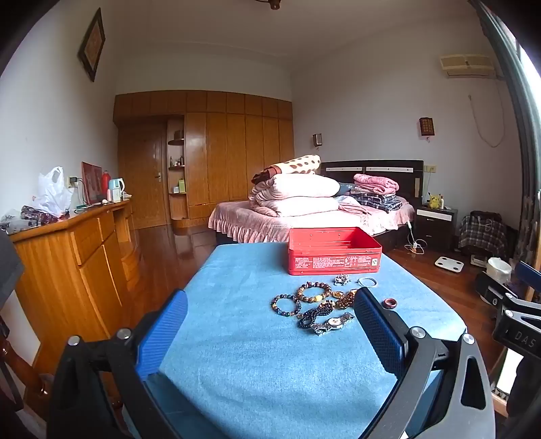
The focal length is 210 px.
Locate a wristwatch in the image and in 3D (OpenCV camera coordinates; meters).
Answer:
(333, 323), at (0.107, 0.157, 0.314)

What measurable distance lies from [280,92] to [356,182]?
3.105 metres

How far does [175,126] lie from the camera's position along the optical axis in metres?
3.205

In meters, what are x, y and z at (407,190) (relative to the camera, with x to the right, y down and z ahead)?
(1.821, -0.528, 2.278)

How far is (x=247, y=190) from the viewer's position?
12.957ft

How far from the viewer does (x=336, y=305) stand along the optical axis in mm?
372

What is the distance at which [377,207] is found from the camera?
6.140 ft

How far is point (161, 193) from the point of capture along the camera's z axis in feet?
11.798

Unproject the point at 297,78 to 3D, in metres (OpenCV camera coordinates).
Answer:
(0.603, -3.353, 3.655)

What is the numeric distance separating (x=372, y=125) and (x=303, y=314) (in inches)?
125.46

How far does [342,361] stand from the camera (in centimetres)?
23.8

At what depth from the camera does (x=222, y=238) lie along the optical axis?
256.3 cm

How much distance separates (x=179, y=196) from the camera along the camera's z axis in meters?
3.522

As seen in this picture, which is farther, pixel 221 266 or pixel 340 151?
pixel 340 151

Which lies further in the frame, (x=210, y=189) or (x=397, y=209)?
(x=210, y=189)

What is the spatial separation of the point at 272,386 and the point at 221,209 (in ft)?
7.497

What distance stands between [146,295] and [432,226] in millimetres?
2836

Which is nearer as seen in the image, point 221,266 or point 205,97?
point 221,266
